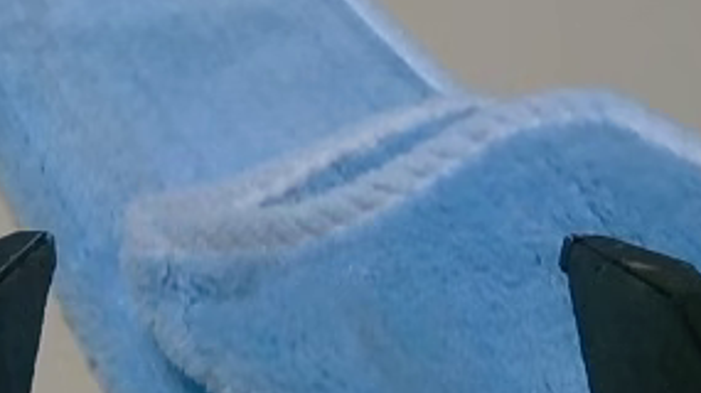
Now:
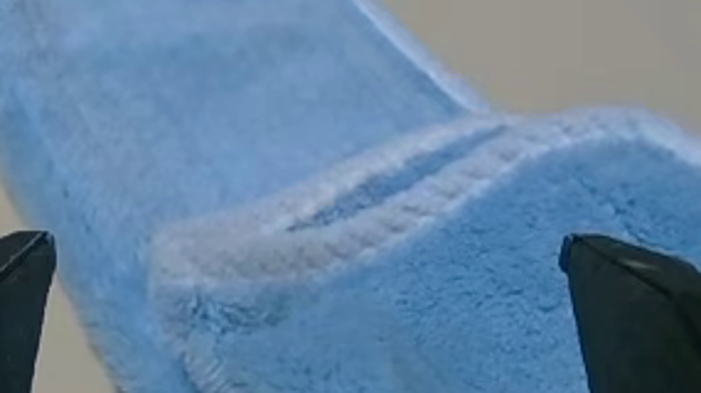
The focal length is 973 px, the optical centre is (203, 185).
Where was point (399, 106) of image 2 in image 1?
[374, 88]
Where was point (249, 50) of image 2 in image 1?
[227, 31]
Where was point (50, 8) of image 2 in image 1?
out of view
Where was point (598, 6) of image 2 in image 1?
out of view
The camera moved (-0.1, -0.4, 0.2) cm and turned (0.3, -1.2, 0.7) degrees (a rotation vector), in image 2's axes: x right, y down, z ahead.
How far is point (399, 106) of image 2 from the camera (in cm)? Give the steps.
In image 1: (374, 88)
Lens distortion: small
With the camera's turn undone = (374, 88) rotated by (-0.3, 1.2, -0.7) degrees = (394, 91)
Shift in y = 91 − 106 = -15 px
Pixels from centre = 91 − 185 = -94 px
Depth = (focal length × move down − pixels from centre × move ahead) ÷ shift = (973 × (-0.4) − (-94) × 0.2) ÷ (-15) = (-389.2 − (-18.8)) ÷ (-15) = -370.4 ÷ (-15) = 24.7 cm
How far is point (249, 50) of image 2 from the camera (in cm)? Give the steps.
In image 1: (227, 31)
Lens distortion: small
With the camera's turn undone = (227, 31) rotated by (-0.3, 1.2, -0.7) degrees = (246, 36)
Shift in y = 36 − 50 = -14 px
Pixels from centre = 36 − 185 = -149 px
Depth = (focal length × move down − pixels from centre × move ahead) ÷ shift = (973 × (-0.4) − (-149) × 0.2) ÷ (-14) = (-389.2 − (-29.8)) ÷ (-14) = -359.4 ÷ (-14) = 25.7 cm
